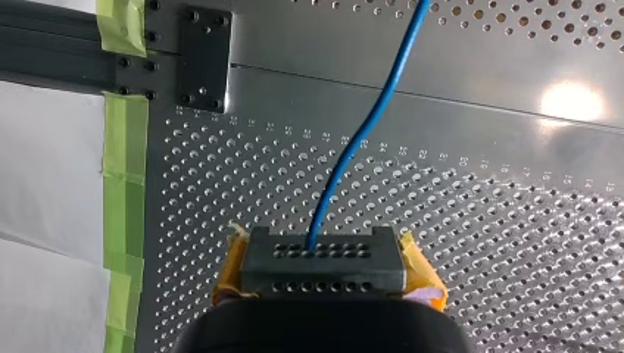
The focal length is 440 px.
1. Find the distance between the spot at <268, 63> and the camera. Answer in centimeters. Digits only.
45
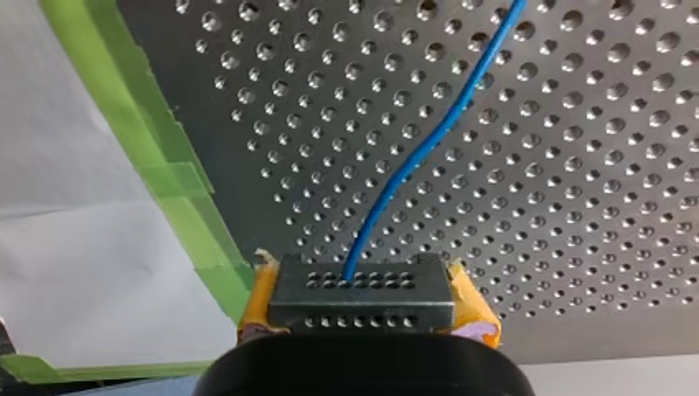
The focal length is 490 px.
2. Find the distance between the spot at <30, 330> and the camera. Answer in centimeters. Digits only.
48
